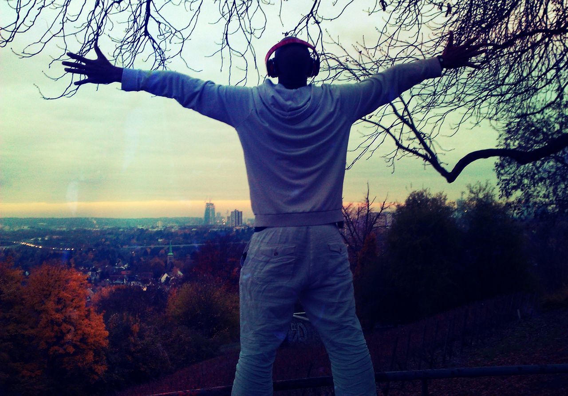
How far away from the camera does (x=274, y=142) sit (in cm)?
150

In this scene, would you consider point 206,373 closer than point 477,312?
Yes

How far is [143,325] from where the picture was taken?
658cm

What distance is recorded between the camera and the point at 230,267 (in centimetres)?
663

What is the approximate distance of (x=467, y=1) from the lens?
11.6 feet

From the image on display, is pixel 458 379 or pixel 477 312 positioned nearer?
pixel 458 379

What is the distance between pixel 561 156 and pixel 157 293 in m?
5.16

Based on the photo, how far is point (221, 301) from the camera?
6.64 meters

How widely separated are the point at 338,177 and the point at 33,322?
469 centimetres

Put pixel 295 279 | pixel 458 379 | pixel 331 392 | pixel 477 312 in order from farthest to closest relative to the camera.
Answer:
pixel 477 312, pixel 458 379, pixel 331 392, pixel 295 279

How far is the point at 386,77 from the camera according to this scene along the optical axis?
5.46ft

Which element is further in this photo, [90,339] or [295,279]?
[90,339]

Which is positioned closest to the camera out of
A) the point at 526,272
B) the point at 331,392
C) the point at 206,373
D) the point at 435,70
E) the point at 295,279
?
the point at 295,279

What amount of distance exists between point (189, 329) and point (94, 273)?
2939 millimetres

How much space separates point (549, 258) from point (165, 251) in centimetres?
1027

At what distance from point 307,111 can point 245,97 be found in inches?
8.4

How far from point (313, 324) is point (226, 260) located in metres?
4.78

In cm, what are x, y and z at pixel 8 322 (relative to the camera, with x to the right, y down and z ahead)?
(-288, 130, 481)

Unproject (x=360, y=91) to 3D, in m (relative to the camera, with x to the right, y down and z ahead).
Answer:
(0.27, -0.38, 1.62)

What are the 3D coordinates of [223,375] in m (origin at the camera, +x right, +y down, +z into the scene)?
(-0.55, 1.61, 4.18)

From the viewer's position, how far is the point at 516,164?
18.5ft

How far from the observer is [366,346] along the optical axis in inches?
59.0

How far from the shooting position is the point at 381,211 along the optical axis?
11.2m
